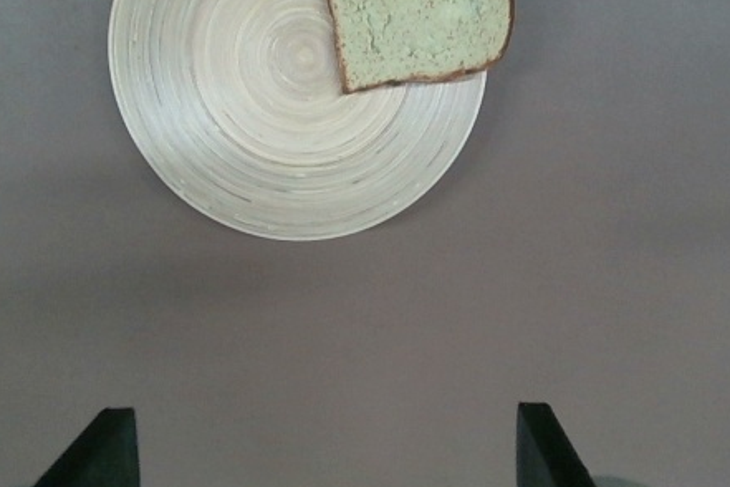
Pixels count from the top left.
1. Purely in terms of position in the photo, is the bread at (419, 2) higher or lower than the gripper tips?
higher
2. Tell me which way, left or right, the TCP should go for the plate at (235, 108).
left
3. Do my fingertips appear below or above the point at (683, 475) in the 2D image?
above
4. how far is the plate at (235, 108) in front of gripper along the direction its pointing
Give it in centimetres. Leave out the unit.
38.8
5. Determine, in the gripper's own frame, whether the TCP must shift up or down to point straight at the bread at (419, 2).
up
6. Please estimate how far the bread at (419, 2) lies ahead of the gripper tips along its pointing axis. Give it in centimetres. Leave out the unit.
33.9
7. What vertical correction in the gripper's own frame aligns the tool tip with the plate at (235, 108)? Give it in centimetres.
up by 8.4
